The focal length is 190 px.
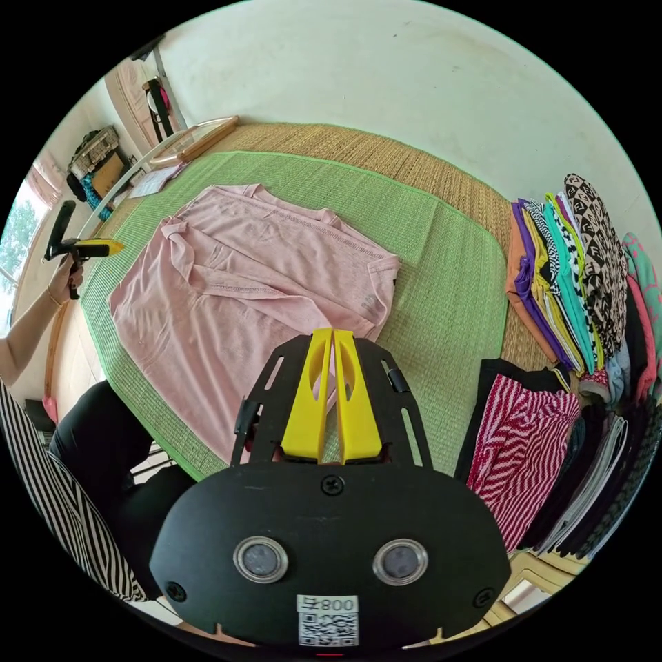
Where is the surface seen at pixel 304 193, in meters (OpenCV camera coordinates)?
(-0.061, -0.306, 0.344)

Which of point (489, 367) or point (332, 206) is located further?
point (332, 206)

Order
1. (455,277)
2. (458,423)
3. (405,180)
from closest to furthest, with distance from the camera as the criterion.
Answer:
(458,423), (455,277), (405,180)

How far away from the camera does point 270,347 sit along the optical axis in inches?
10.16

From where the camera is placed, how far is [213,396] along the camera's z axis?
0.789 feet

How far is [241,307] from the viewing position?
0.275 metres

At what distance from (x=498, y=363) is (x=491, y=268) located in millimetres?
203

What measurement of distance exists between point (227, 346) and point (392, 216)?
1.236 feet

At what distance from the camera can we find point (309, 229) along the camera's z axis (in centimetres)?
31.1

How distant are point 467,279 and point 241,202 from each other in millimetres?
487

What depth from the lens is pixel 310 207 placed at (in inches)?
13.15

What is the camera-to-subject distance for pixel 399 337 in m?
0.270

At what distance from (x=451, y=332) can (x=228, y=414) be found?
0.356 meters

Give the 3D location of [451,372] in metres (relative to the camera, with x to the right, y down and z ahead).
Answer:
(0.180, 0.053, 0.259)

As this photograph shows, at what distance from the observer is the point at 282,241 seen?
30.5 centimetres

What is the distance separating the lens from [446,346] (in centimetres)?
26.8

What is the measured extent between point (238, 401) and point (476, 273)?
0.462 m

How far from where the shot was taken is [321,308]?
27.2 cm

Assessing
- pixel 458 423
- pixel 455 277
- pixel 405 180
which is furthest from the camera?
pixel 405 180

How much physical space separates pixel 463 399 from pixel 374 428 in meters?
0.267

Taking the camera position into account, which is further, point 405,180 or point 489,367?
point 405,180

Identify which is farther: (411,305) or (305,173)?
(305,173)

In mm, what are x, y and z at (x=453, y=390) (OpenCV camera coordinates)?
(182, 81, 252)
